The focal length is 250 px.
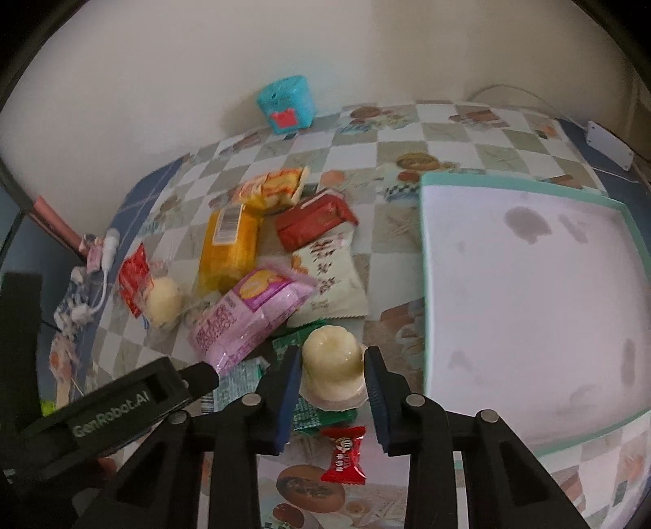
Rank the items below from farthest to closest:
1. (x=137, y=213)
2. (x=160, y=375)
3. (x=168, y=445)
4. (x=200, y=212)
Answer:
(x=137, y=213)
(x=200, y=212)
(x=160, y=375)
(x=168, y=445)

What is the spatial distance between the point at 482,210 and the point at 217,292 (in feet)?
0.915

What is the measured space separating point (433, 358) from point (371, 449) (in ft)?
0.253

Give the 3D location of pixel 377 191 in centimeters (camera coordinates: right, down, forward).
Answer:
(5.0, -10.1, 24.8)

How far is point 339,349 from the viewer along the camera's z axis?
0.378 feet

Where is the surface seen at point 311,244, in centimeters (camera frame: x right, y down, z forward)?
(-1.6, -3.6, 21.2)

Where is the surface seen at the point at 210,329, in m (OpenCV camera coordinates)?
(-0.081, 0.029, 0.154)

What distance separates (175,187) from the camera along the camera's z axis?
41.0 centimetres

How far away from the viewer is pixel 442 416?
0.063 m

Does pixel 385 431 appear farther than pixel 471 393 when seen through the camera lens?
No

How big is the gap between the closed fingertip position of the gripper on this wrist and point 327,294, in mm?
67

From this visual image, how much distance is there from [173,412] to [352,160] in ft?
1.013

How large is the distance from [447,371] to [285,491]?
0.488 ft

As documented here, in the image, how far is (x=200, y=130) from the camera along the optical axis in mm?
436

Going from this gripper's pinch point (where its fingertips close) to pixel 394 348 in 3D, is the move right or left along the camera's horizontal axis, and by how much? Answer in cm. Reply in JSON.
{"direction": "right", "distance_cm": 4.5}

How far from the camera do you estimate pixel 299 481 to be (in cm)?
14.2

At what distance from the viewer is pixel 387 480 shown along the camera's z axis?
129 millimetres

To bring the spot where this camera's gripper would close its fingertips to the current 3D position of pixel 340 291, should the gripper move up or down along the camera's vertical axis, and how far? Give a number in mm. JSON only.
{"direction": "up", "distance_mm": 33}

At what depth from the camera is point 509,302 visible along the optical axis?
159 mm

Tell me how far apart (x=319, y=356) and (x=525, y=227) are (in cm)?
22.3

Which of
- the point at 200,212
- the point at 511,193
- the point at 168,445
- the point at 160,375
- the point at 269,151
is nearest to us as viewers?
the point at 168,445

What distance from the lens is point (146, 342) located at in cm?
24.2

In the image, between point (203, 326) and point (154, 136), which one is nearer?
point (203, 326)

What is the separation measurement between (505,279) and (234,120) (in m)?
0.549

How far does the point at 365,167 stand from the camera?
27.2cm

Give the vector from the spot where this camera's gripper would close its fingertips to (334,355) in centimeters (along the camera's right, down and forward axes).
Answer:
(0.1, -0.5, -1.6)

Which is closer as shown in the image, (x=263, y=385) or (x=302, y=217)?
(x=263, y=385)
